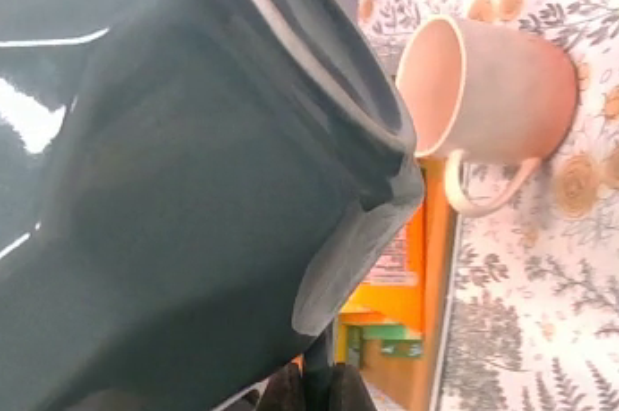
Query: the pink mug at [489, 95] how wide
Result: 11.6cm.
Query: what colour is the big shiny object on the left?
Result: it's a dark grey-green colour.
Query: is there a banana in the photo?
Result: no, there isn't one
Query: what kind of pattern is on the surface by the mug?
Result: a floral and leafy print
